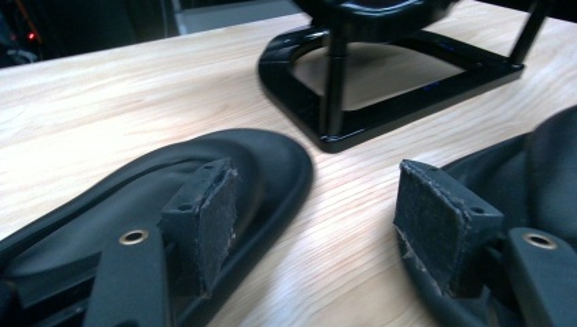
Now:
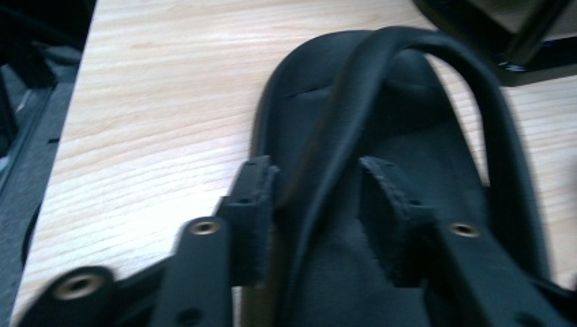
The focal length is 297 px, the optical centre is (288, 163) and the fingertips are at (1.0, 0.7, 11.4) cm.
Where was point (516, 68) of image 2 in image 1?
[334, 138]
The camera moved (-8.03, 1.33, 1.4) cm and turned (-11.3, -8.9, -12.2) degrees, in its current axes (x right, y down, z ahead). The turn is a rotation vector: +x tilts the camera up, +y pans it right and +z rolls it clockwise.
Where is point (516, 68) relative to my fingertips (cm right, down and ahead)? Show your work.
Same point in image 1: (334, 138)
Lens distortion: small
Without the rotation = (334, 138) rotated by (11.3, 8.9, 12.2) degrees = (396, 92)
Shift in x = 396 - 516 = -120 px
Pixels from centre = 396 - 288 = 108 px
Depth = (focal length * move right - pixels from centre * move ahead) / shift = (297 * (-8.03) - 108 * 1.4) / (-120) = (-2384.91 - 151.2) / (-120) = -2536.11 / (-120) = 21.1 cm
Right of the camera: about 16.4 cm
Down from the camera: about -6.8 cm
From the fingertips = (right, down, depth) - fingertips = (16.4, -6.8, 21.1) - (1.0, 0.7, 11.4) = (15.4, -7.5, 9.7) cm
Would closing now pinch that exact spot? no
